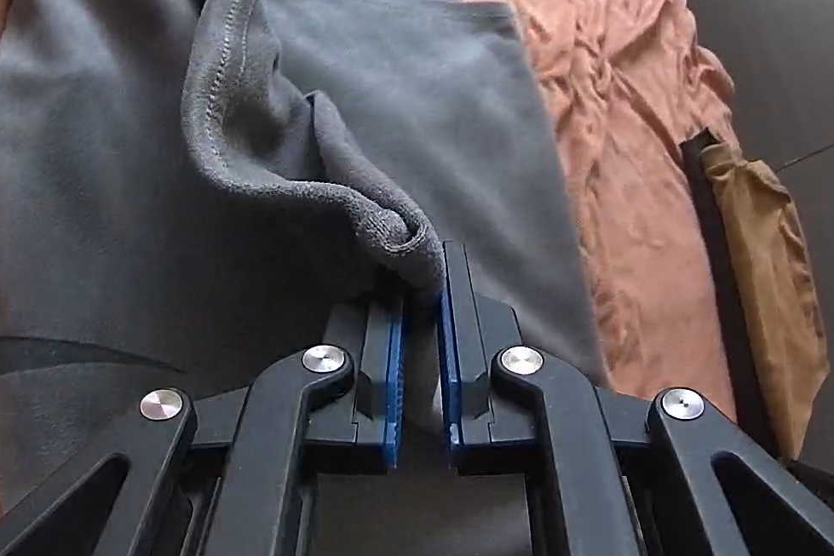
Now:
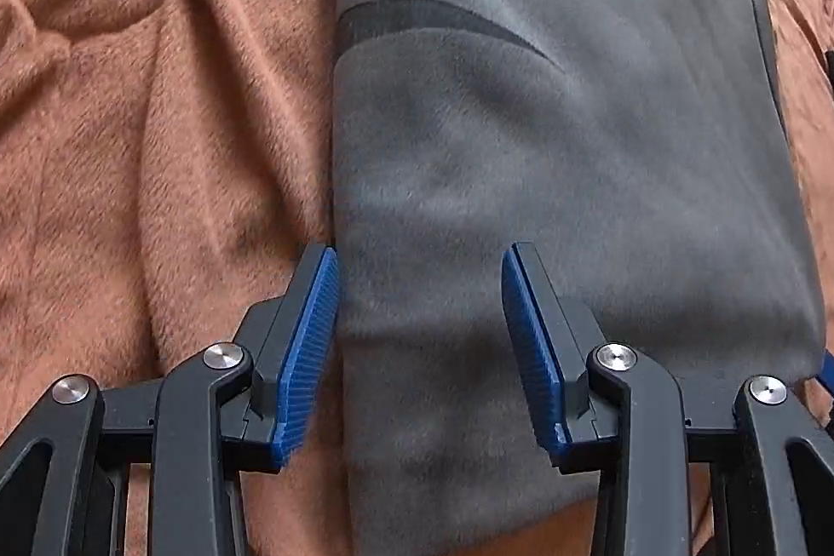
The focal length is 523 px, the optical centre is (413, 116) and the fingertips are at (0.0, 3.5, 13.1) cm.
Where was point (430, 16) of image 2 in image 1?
[27, 357]
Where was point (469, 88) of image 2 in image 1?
[74, 418]
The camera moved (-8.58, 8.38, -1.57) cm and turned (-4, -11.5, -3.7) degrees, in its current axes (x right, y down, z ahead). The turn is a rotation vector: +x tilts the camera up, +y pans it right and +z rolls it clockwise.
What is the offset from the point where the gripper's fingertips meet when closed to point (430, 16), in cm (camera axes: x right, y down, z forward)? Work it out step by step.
Same point in image 1: (27, 357)
Lens distortion: too large to triangulate
Depth by eye ≈ 15.4 cm
Right of the camera = (x - centre x) · depth / focal length = (430 - 413) · 15.4 / 523 = 0.5 cm
Down from the camera = (y - centre y) · depth / focal length = (16 - 116) · 15.4 / 523 = -2.9 cm
Offset = (right, down, depth) - fingertips = (0.5, -2.9, 15.4) - (0.0, 3.5, 13.1) = (0.5, -6.4, 2.3) cm
Between the fingers? no
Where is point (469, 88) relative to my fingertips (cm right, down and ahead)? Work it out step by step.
Same point in image 1: (74, 418)
Lens distortion: too large to triangulate
Depth by eye ≈ 15.2 cm
Right of the camera = (x - centre x) · depth / focal length = (469 - 413) · 15.2 / 523 = 1.6 cm
Down from the camera = (y - centre y) · depth / focal length = (88 - 116) · 15.2 / 523 = -0.8 cm
Offset = (right, down, depth) - fingertips = (1.6, -0.8, 15.2) - (0.0, 3.5, 13.1) = (1.6, -4.3, 2.1) cm
Between the fingers? no
